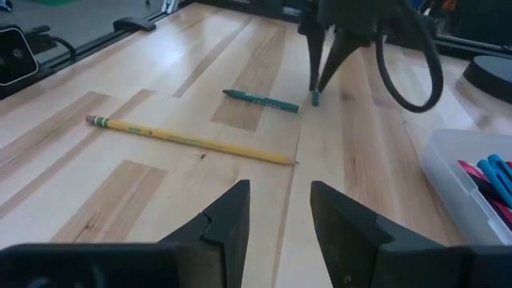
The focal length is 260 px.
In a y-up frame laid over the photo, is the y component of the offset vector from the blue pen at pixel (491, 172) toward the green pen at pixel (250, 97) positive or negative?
Positive.

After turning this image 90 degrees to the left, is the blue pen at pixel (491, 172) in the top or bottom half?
Top.

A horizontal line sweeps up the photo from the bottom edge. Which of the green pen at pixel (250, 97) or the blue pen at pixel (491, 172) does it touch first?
The blue pen.

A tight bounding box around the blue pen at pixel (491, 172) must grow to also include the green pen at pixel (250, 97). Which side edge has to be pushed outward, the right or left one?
Left.

